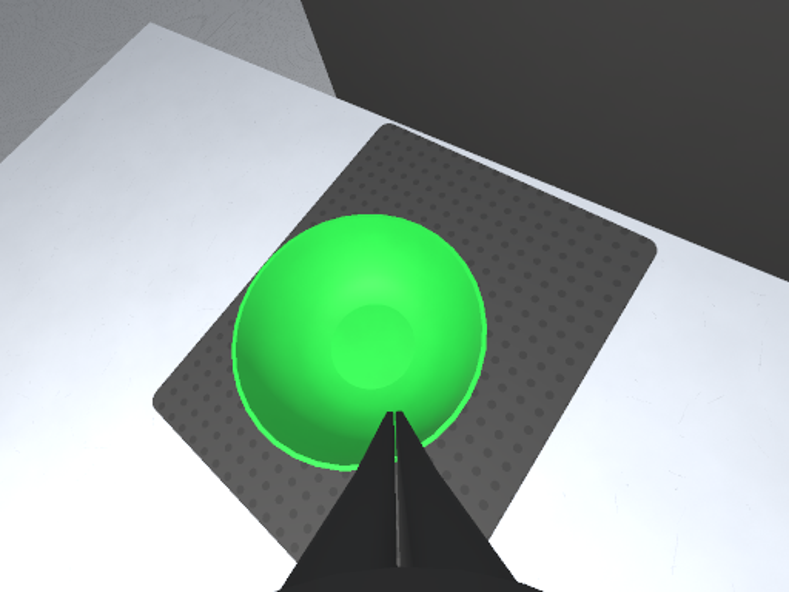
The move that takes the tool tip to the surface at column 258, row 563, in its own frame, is 10.2cm left, 14.7cm down and 9.0cm forward.
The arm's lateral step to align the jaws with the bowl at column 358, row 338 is 3.0cm left.
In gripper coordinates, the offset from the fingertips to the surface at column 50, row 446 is 31.7cm left, 8.9cm down and 15.7cm forward.
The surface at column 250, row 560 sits 20.3cm from the gripper's fingertips.
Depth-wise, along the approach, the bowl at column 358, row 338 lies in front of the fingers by 14.2cm.
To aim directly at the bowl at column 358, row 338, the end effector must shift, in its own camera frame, up.
